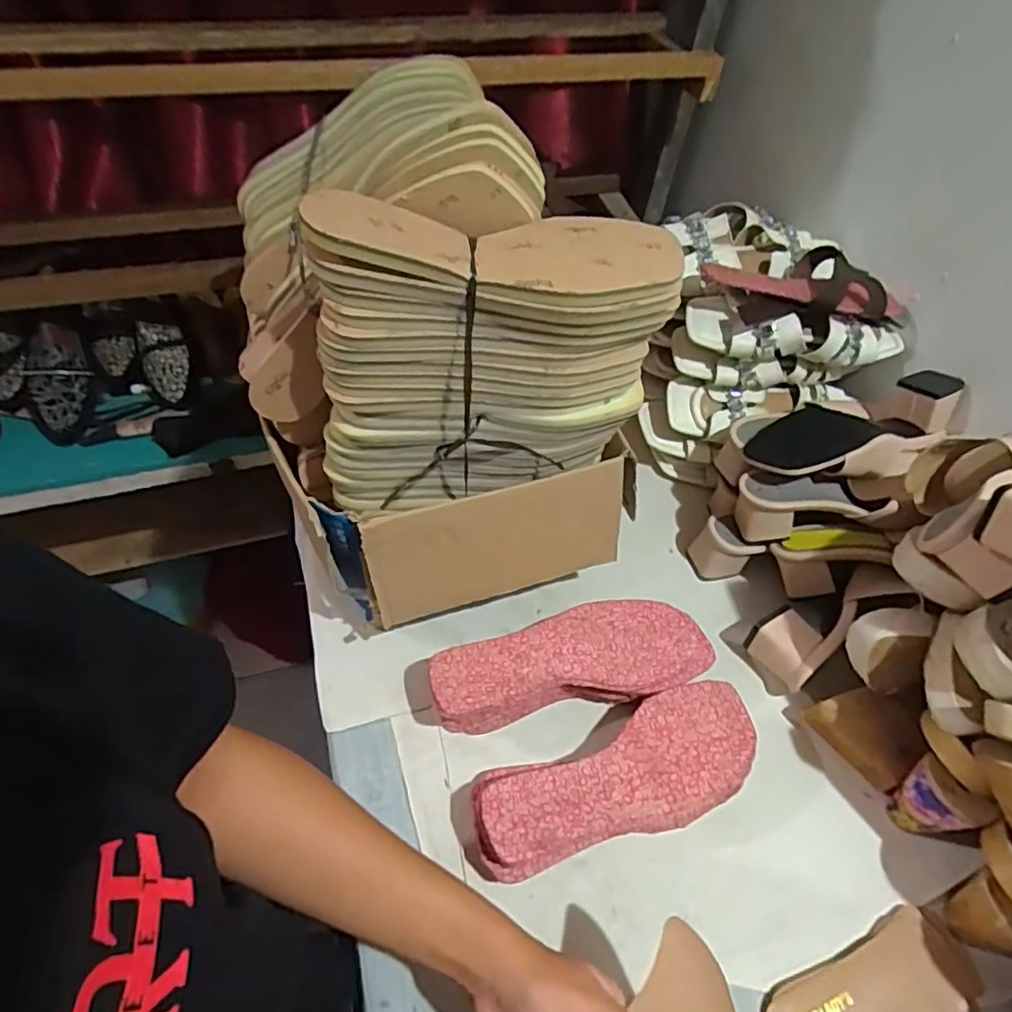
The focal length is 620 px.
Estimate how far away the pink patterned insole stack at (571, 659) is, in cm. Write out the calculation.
Edges: (431, 692), (705, 634)
Real size ≈ 26.0 cm
Size in pixels = sqrt((705 - 431)^2 + (692 - 634)^2) = 280 px
Depth = focal length * real size / size in pixels = 620 * 26.0 / 280 = 57.6 cm
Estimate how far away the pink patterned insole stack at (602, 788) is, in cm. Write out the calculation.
Edges: (476, 849), (752, 722)
Real size ≈ 25.5 cm
Size in pixels = sqrt((752 - 476)^2 + (849 - 722)^2) = 304 px
Depth = focal length * real size / size in pixels = 620 * 25.5 / 304 = 52.0 cm
